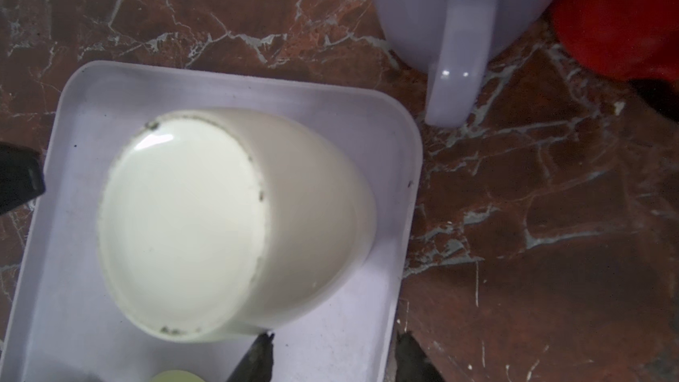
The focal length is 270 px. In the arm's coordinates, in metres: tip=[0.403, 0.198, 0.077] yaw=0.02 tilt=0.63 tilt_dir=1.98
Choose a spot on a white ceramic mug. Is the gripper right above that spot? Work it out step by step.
White ceramic mug: pixel (224, 209)
Spot straight below the gripper: (357, 298)
Error right in the picture ~ -0.015 m
Error up in the picture ~ 0.043 m
Picture right, in the arm's axes = (cos(yaw), sin(yaw)) = (cos(0.02), sin(0.02)) = (1.000, 0.020)
Picture up, in the arm's axes = (-sin(yaw), cos(yaw)) = (-0.020, 1.000)
Move = error right * picture right + error up * picture up = -0.015 * (1.000, 0.020) + 0.043 * (-0.020, 1.000) = (-0.016, 0.043) m
New position = tip + move = (0.403, 0.198) + (-0.016, 0.043) = (0.387, 0.241) m
Length of the move = sqrt((-0.016)**2 + 0.043**2) = 0.046 m
Lined up (within 0.02 m)? 0.046 >= 0.02, so no
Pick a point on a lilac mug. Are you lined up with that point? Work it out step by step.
Lilac mug: pixel (457, 0)
Spot straight below the gripper: (357, 298)
Error right in the picture ~ 0.045 m
Error up in the picture ~ 0.106 m
Picture right, in the arm's axes = (cos(yaw), sin(yaw)) = (cos(0.02), sin(0.02)) = (1.000, 0.020)
Picture up, in the arm's axes = (-sin(yaw), cos(yaw)) = (-0.020, 1.000)
Move = error right * picture right + error up * picture up = 0.045 * (1.000, 0.020) + 0.106 * (-0.020, 1.000) = (0.043, 0.107) m
New position = tip + move = (0.403, 0.198) + (0.043, 0.107) = (0.446, 0.305) m
Length of the move = sqrt(0.043**2 + 0.107**2) = 0.115 m
Lined up (within 0.02 m)? 0.115 >= 0.02, so no
